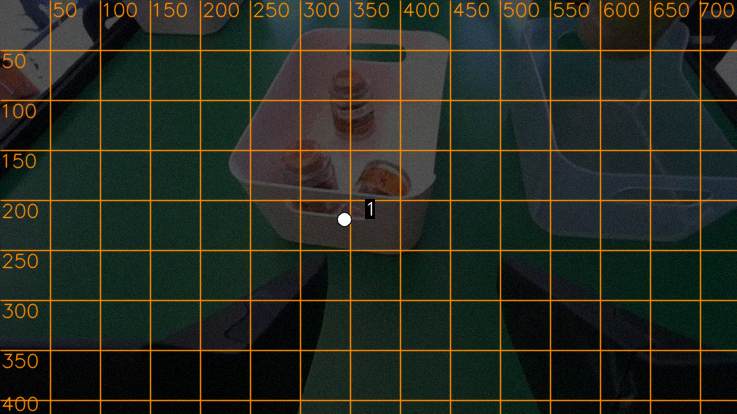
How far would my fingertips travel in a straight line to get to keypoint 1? 15cm
